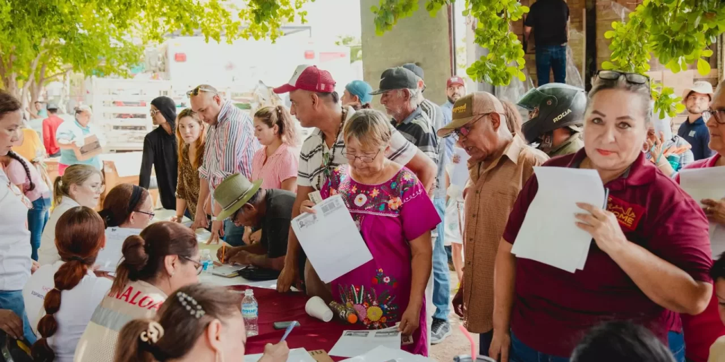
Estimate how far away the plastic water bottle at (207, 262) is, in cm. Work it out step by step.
Endpoints: (206, 249), (207, 272)
True size ≈ 13.7 cm
Size in the image = √((207 − 206)² + (272 − 249)²) = 23 px
Focal length ≈ 620 px
Distance = focal length × true size / size in the image = 620 × 13.7 / 23 = 369.3 cm
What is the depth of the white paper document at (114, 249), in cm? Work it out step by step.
Endpoints: (125, 227), (97, 270)
True size ≈ 25.4 cm
Size in the image = √((125 − 97)² + (270 − 227)²) = 51 px
Distance = focal length × true size / size in the image = 620 × 25.4 / 51 = 308.8 cm
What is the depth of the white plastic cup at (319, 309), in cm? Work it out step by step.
Endpoints: (308, 299), (329, 321)
True size ≈ 12.8 cm
Size in the image = √((329 − 308)² + (321 − 299)²) = 30 px
Distance = focal length × true size / size in the image = 620 × 12.8 / 30 = 264.5 cm
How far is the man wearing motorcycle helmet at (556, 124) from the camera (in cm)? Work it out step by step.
Endpoints: (552, 82), (552, 157)
True size ≈ 29.5 cm
Size in the image = 157 − 82 = 75 px
Distance = focal length × true size / size in the image = 620 × 29.5 / 75 = 243.9 cm
